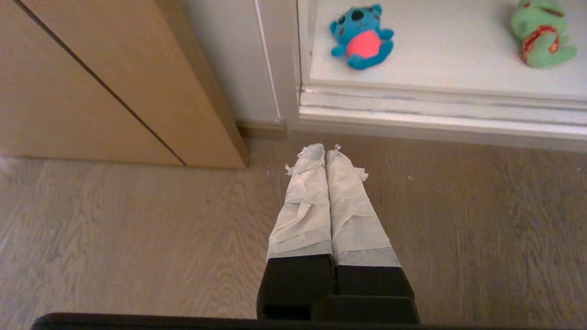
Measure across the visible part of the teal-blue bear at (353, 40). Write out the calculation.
True size ≈ 12.5 cm
Endpoints: (331, 52), (379, 28)
Size in the image = √((379 - 331)² + (52 - 28)²) = 54 px
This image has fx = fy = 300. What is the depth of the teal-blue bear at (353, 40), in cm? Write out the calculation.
Depth = focal length × true size / size in the image = 300 × 12.5 / 54 = 69.4 cm
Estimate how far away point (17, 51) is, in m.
0.394
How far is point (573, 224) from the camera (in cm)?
66.5
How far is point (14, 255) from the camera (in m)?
0.702
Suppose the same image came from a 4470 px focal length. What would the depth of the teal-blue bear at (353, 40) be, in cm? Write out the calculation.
Depth = focal length × true size / size in the image = 4470 × 12.5 / 54 = 1034.7 cm
